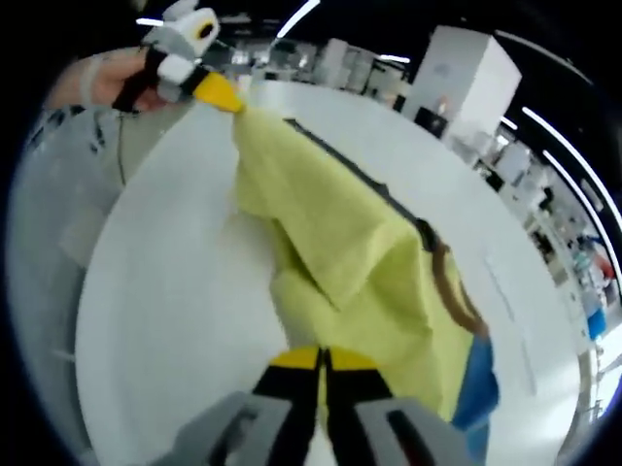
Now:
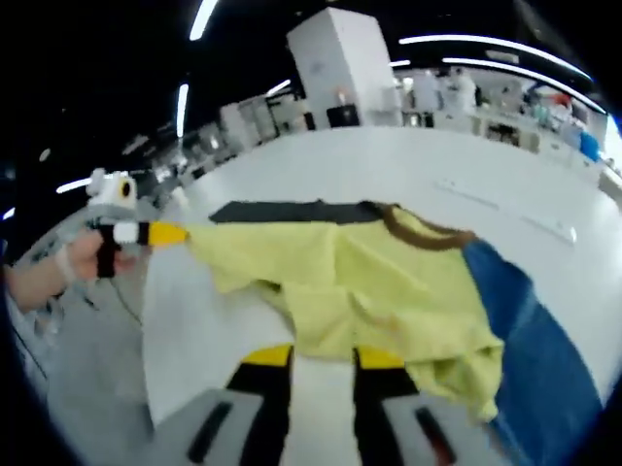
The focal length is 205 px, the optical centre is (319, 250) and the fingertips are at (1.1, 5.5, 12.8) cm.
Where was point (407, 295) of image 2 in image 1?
[418, 356]
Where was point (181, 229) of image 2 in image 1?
[239, 97]
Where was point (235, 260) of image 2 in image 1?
[273, 181]
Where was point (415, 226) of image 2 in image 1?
[455, 286]
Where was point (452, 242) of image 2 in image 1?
[471, 324]
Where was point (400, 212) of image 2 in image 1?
[449, 260]
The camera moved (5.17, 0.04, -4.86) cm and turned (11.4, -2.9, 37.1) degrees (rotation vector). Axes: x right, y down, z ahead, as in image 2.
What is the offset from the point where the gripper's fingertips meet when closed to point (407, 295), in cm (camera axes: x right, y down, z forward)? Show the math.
Same point in image 1: (418, 356)
Lens distortion: too large to triangulate
Depth ~ 17.9 cm
Right of the camera ~ 8.4 cm
Down from the camera ~ 4.3 cm
Offset = (right, down, depth) - fingertips = (8.4, 4.3, 17.9) - (1.1, 5.5, 12.8) = (7.3, -1.2, 5.1) cm
Would closing now pinch that exact spot? no
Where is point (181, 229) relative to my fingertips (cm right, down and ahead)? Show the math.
Same point in image 1: (239, 97)
Lens distortion: too large to triangulate
Depth ~ 19.3 cm
Right of the camera ~ -15.6 cm
Down from the camera ~ -2.4 cm
Offset = (right, down, depth) - fingertips = (-15.6, -2.4, 19.3) - (1.1, 5.5, 12.8) = (-16.7, -7.9, 6.5) cm
Would closing now pinch that exact spot? no
